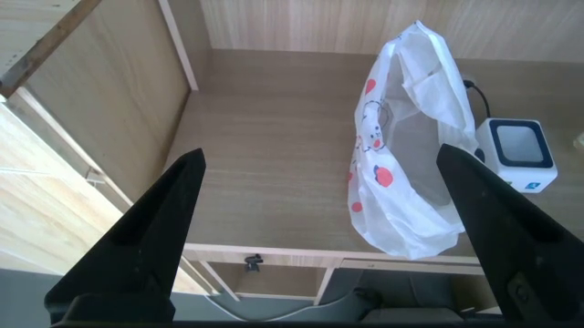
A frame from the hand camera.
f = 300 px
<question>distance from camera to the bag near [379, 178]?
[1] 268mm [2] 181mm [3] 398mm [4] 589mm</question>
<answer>[3]</answer>
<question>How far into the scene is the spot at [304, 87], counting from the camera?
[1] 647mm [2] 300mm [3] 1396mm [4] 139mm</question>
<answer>[1]</answer>
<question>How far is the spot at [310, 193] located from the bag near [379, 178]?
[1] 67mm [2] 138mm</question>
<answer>[2]</answer>
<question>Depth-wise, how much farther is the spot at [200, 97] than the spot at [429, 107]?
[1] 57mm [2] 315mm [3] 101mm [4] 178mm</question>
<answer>[3]</answer>
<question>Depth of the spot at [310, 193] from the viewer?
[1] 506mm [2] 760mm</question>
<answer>[1]</answer>
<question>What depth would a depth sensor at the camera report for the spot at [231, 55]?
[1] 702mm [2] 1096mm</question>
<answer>[1]</answer>
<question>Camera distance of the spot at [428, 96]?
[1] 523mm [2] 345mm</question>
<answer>[1]</answer>
